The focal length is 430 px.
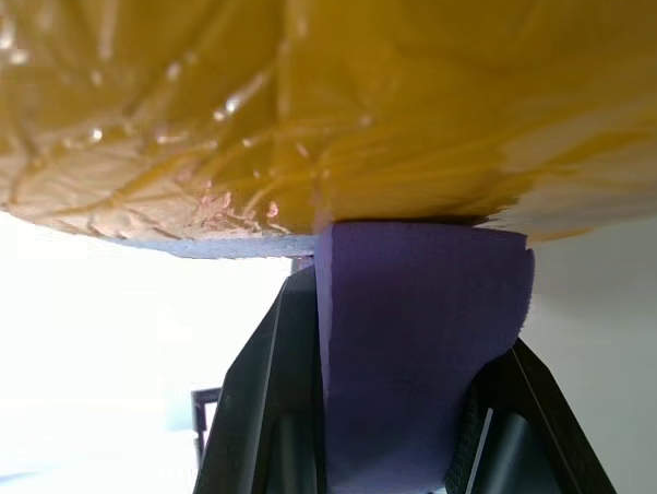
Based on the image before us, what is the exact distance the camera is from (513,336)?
6.6 cm

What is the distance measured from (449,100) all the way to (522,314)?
0.127ft

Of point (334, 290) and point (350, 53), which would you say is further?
point (334, 290)

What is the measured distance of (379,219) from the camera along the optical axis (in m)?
0.063

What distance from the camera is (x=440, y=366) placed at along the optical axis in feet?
0.212

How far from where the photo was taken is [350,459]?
6.8cm

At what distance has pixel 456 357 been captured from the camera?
0.065m

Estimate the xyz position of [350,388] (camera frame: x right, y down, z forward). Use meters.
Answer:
(0.003, 0.021, 0.064)

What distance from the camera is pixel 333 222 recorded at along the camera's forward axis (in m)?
0.063

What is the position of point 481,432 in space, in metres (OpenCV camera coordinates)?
(0.023, 0.028, 0.065)

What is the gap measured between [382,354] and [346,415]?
0.011 m

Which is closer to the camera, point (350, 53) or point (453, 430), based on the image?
point (350, 53)

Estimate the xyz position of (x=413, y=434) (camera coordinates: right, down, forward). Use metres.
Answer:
(0.013, 0.029, 0.068)

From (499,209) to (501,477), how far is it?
0.039 meters

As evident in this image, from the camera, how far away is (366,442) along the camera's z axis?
6.7 cm

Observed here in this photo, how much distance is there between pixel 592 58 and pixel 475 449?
55mm

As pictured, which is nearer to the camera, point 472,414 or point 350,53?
point 350,53

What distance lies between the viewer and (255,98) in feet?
0.135

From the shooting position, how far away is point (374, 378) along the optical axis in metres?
0.064

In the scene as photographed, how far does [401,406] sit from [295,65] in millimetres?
51

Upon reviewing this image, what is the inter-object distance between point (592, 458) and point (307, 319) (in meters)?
0.045
